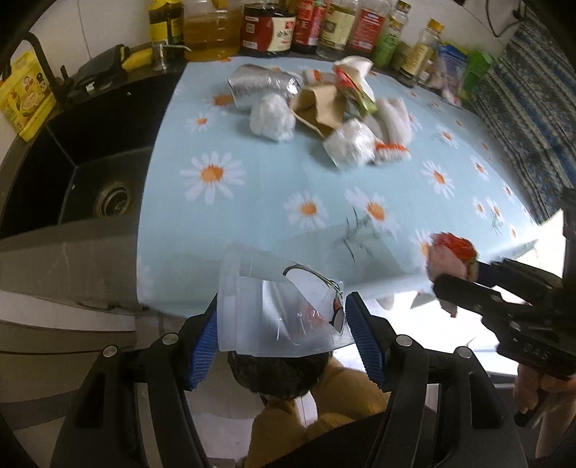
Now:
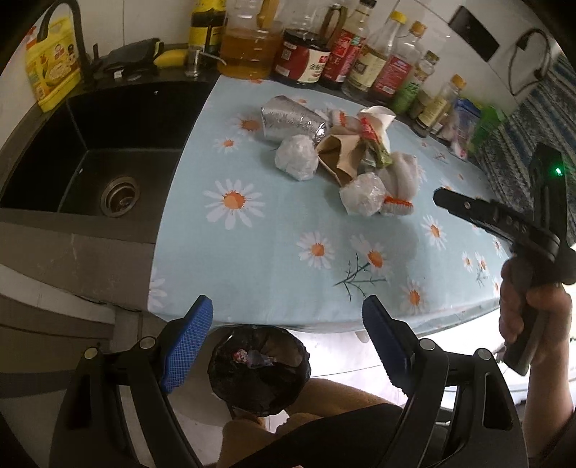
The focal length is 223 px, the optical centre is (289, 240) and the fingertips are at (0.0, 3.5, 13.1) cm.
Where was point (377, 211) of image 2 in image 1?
[369, 160]
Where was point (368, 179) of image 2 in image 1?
[352, 127]
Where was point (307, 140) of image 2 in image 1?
[278, 99]
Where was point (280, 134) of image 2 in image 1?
[251, 100]
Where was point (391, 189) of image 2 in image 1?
[381, 136]
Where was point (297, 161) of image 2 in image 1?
[271, 120]
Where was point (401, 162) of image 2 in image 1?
[387, 106]
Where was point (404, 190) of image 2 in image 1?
[396, 135]
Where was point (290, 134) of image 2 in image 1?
[260, 97]
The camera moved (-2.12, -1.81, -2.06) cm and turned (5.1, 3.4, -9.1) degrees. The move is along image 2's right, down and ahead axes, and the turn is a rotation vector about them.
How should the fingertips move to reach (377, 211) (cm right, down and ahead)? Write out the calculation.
Match in image 1: (369, 160)
Lens distortion: too large to triangulate
Estimated depth ≈ 28.1 cm
Right of the camera ≈ 11.8 cm
Down from the camera ≈ -3.9 cm
From the fingertips = (right, down, depth) - fingertips = (11.8, -3.9, 28.1) - (0.0, 3.5, 13.1) = (11.8, -7.4, 15.0) cm
If I closed now, would that point be between the fingertips? no
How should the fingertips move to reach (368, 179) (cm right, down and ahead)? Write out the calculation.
Match in image 1: (352, 127)
Lens distortion: too large to triangulate
Estimated depth ≈ 23.1 cm
Right of the camera ≈ 8.8 cm
Down from the camera ≈ -6.8 cm
From the fingertips = (right, down, depth) - fingertips = (8.8, -6.8, 23.1) - (0.0, 3.5, 13.1) = (8.8, -10.3, 10.0) cm
If I closed now, would that point be between the fingertips? no
